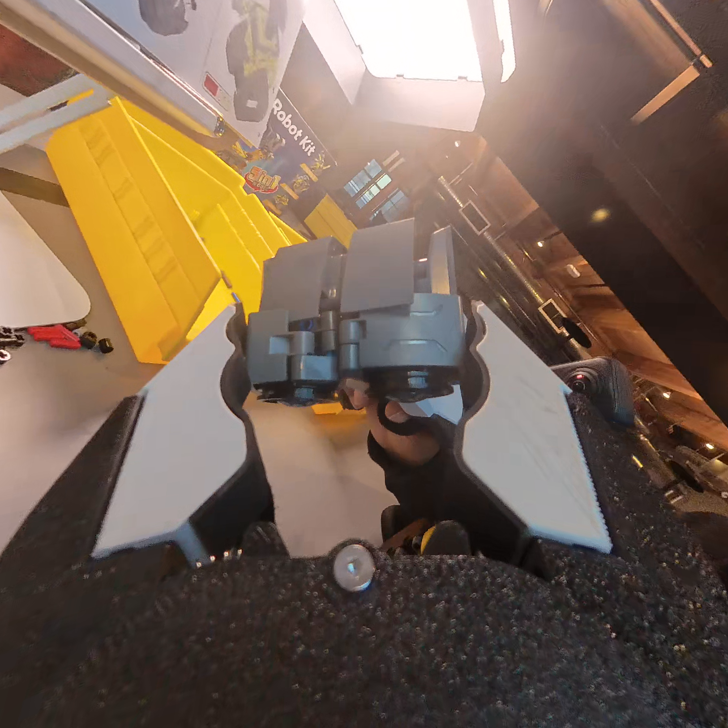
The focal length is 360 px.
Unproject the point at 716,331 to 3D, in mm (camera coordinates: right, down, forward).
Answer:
(3411, -334, 3481)

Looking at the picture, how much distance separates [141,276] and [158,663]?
0.953ft

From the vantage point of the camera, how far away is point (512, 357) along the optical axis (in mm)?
102

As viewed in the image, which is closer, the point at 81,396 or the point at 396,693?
the point at 396,693

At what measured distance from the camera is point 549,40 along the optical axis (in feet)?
9.746

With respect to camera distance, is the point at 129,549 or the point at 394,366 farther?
the point at 394,366

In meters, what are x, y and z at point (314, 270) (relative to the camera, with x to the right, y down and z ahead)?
(-0.018, -0.035, 0.129)

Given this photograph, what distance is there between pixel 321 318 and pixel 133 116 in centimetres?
39.9

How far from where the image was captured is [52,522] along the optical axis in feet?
0.208

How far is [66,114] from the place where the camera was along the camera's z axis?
20.2cm

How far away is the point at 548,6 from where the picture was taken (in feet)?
9.038

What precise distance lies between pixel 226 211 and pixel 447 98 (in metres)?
0.377

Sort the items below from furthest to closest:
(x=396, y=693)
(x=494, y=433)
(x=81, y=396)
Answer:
(x=81, y=396)
(x=494, y=433)
(x=396, y=693)

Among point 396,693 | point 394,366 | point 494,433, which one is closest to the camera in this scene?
point 396,693

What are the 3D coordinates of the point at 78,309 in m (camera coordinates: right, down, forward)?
(-0.204, -0.041, 0.255)

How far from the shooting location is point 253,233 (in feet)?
1.576

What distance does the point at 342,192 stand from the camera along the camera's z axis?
4.174 m

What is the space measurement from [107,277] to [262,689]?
0.337m

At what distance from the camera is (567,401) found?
88 mm

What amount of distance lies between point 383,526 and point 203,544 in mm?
388

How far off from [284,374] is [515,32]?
14.672 ft

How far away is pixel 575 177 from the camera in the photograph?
339.7 cm

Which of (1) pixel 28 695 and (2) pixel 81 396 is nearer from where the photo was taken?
(1) pixel 28 695
